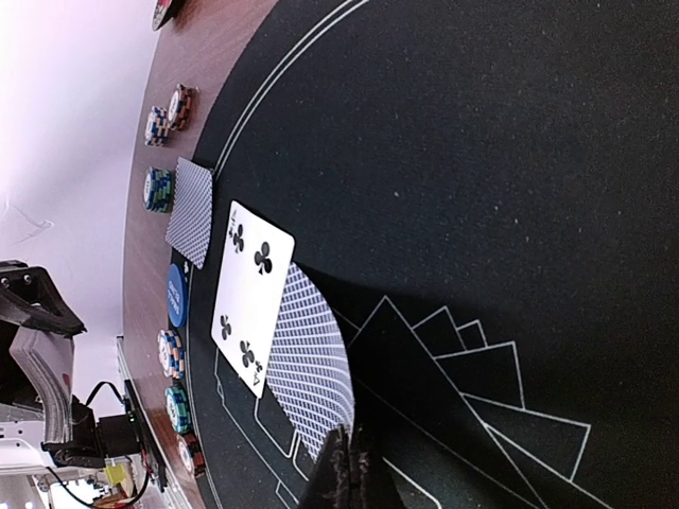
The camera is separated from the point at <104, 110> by 44.6 centimetres.
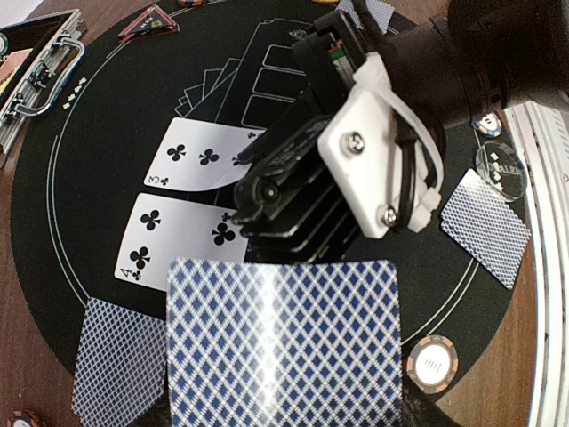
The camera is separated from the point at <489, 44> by 9.3 centimetres.
